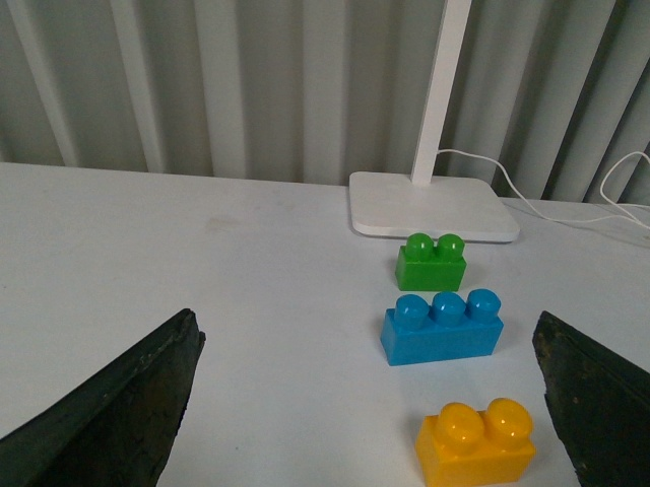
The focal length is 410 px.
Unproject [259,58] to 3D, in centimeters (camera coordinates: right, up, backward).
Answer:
(-9.8, 28.6, -60.4)

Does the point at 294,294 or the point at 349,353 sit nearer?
the point at 349,353

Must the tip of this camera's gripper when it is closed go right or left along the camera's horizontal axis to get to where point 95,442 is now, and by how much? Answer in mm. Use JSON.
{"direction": "left", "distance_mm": 46}

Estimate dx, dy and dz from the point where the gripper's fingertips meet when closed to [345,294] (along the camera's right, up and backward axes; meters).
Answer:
(0.011, -0.028, -0.315)

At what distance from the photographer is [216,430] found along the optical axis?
0.286 meters

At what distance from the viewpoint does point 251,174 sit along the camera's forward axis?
0.693 m

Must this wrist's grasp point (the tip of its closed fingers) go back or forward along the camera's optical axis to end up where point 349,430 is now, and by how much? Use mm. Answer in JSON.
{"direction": "forward", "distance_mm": 189}

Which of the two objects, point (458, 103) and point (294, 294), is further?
point (458, 103)

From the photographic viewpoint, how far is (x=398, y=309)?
1.061 ft

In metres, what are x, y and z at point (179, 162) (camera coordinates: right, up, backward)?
(-0.252, 0.150, -0.699)

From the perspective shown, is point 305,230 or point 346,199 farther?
point 346,199

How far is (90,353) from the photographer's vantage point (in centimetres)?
34.0

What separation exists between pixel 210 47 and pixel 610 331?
0.608 metres

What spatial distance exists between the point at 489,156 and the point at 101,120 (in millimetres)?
636

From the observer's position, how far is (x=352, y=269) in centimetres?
45.3

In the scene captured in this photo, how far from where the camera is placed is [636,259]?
0.502 meters

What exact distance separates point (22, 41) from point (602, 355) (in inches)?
30.12

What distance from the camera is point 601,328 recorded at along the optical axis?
0.390m

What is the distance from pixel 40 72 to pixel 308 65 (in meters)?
0.399

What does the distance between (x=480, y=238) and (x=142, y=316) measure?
0.394 m

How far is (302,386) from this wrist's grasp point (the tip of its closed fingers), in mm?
239

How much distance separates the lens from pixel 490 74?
0.578 meters

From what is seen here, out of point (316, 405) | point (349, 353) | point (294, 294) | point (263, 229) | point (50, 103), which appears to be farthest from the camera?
point (50, 103)

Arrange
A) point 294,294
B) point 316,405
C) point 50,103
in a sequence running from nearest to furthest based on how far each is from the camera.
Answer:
point 316,405
point 294,294
point 50,103

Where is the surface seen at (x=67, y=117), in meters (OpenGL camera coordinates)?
(-0.408, 0.210, -0.636)

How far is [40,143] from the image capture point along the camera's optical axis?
0.691 meters

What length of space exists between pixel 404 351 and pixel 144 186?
464mm
